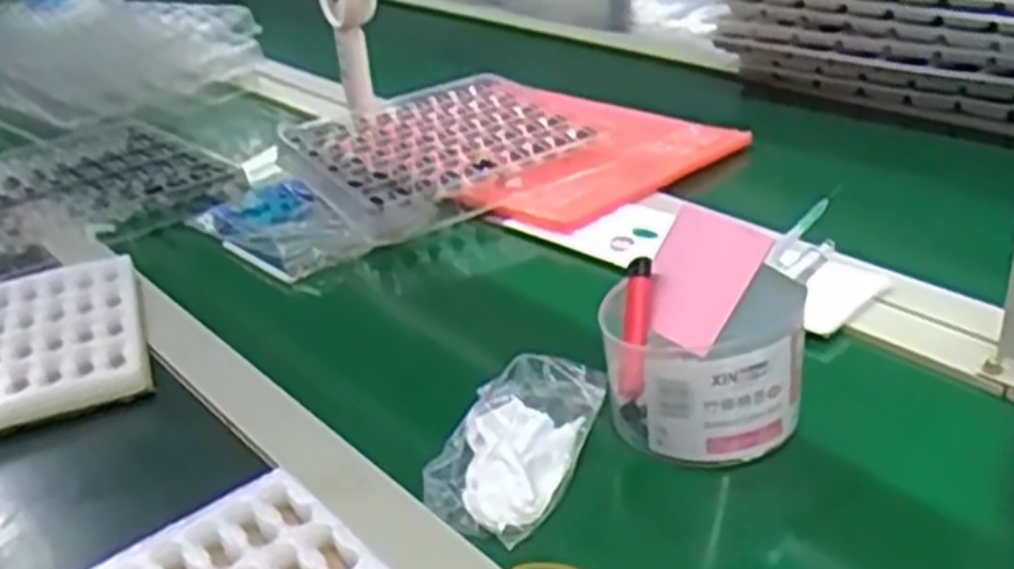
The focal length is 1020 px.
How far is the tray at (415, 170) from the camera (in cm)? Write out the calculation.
Edge pixels: (320, 198), (590, 127)
True size ≈ 26.5 cm
Size in the image = √((590 - 320)² + (198 - 127)²) = 279 px
Distance = focal length · true size / size in the image = 1020 · 26.5 / 279 = 96.9 cm
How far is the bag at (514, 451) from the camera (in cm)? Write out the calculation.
Edge pixels: (576, 362), (458, 532)
True size ≈ 11.6 cm
Size in the image = √((576 - 458)² + (532 - 362)²) = 207 px
Distance = focal length · true size / size in the image = 1020 · 11.6 / 207 = 57.2 cm
